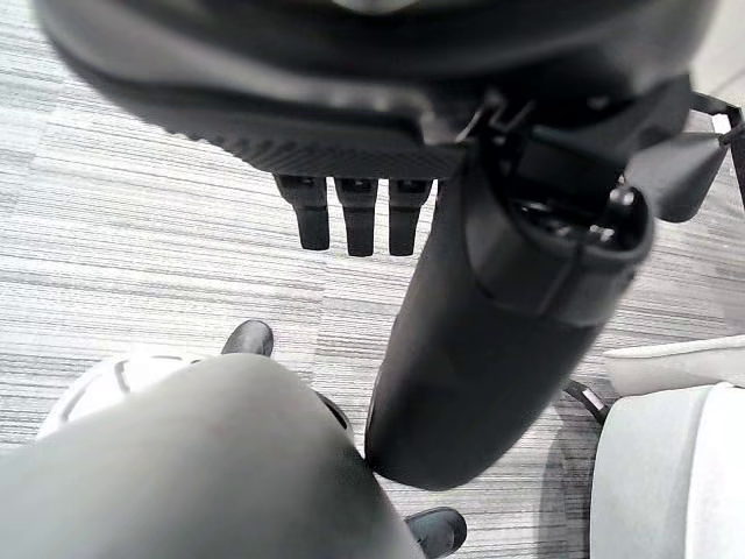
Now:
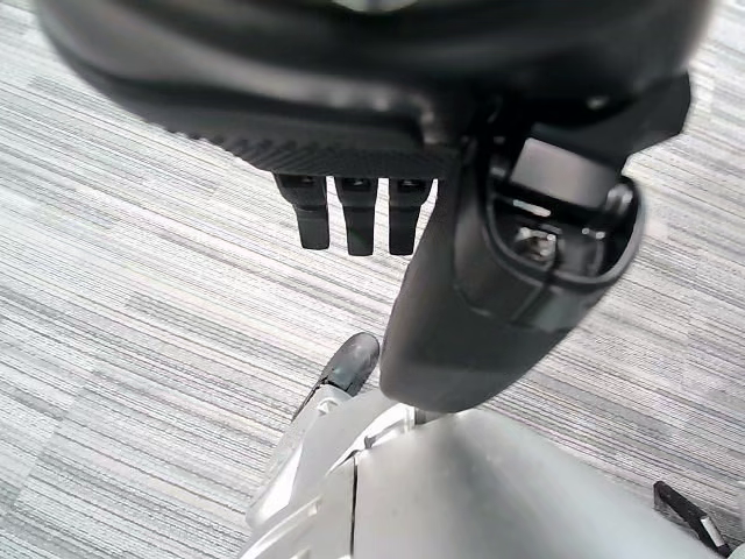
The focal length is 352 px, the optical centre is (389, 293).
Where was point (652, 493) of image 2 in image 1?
hidden
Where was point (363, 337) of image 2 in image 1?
[252, 319]
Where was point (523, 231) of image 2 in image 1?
moved
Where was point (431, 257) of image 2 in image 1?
on the gripper
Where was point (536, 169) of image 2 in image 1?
moved
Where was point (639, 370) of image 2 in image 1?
hidden
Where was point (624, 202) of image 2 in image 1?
on the gripper
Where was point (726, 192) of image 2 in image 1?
hidden
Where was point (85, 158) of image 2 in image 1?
out of view
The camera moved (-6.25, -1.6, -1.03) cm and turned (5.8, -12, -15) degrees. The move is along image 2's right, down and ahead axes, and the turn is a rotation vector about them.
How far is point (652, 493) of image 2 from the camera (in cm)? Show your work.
In image 1: hidden, so can't triangulate
Depth by eye ≈ 56.8 cm
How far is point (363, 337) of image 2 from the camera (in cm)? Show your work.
In image 1: (252, 319)
Lens distortion: small
Without the rotation = (252, 319) rotated by (-5.8, 12, 15) degrees = (324, 327)
Disparity in x = 324 - 363 = -39 px
Pixels from centre = 324 - 389 = -65 px
Depth = (focal length × move right - pixels from centre × move ahead) / disparity = (352 × (-6.25) - (-65) × (-1.03)) / (-39) = (-2200 - 66.95) / (-39) = -2266.95 / (-39) = 58.1 cm
